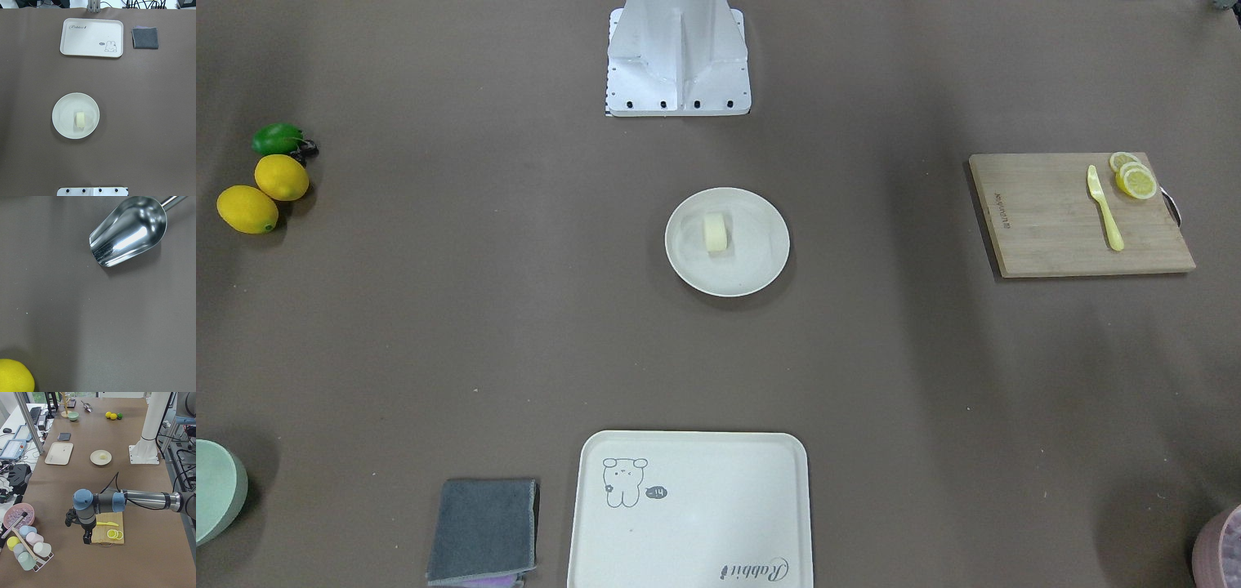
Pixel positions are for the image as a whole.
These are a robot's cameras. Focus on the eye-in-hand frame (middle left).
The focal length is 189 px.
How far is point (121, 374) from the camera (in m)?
0.357
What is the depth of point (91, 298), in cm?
36.0
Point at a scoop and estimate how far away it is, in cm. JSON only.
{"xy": [130, 232], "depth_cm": 34.6}
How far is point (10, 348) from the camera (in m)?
0.349
